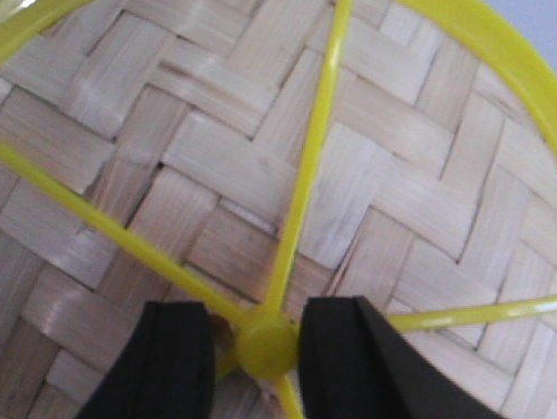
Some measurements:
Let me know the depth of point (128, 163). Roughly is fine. 134 millimetres
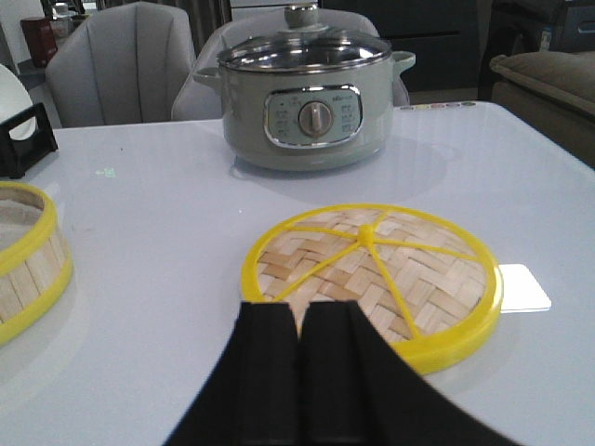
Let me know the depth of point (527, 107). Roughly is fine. 1436 millimetres
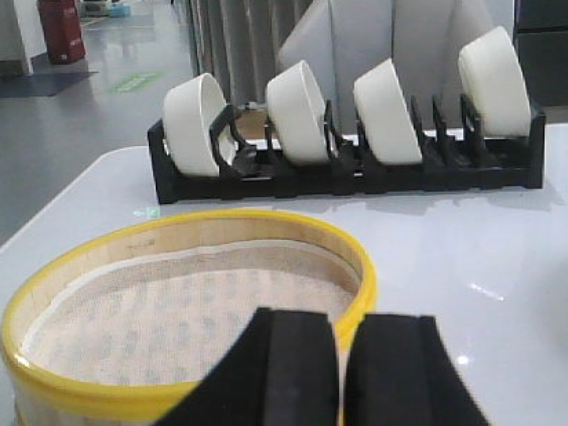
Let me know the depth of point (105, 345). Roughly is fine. 435 millimetres
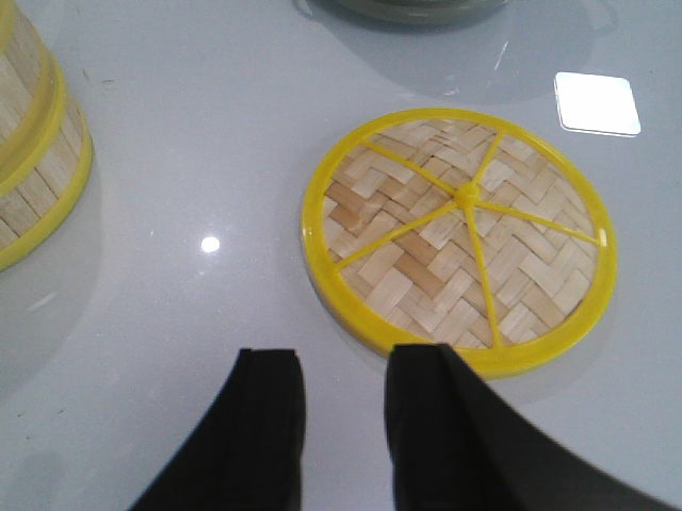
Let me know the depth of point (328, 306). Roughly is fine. 343 millimetres
